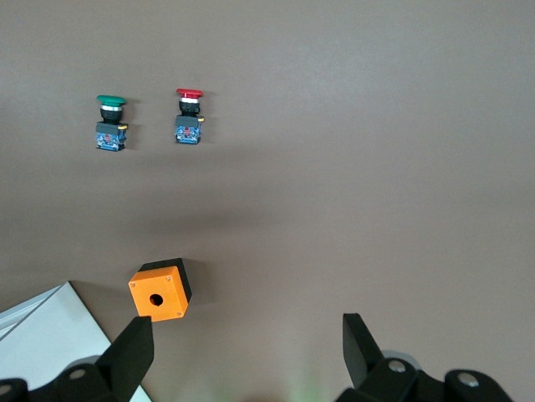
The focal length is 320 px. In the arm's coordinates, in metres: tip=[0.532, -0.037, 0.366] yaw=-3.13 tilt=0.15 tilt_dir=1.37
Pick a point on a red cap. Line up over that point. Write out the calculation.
Red cap: pixel (194, 94)
Where the gripper would land: (267, 179)
Gap right in the image ≈ -0.101 m
Gap up in the image ≈ 0.131 m
Image right, in the arm's axes = (cos(yaw), sin(yaw)) = (cos(-3.13), sin(-3.13)) = (-1.000, -0.012)
Image up, in the arm's axes = (-sin(yaw), cos(yaw)) = (0.012, -1.000)
Move = gap right × image right + gap up × image up = -0.101 × (-1.000, -0.012) + 0.131 × (0.012, -1.000) = (0.103, -0.130) m
Target = tip + move = (0.532, -0.037) + (0.103, -0.130) = (0.635, -0.167) m
Distance to move = √(0.103² + (-0.130)²) = 0.166 m
Lined up before moving (within 0.02 m)? 0.166 ≥ 0.02, so no
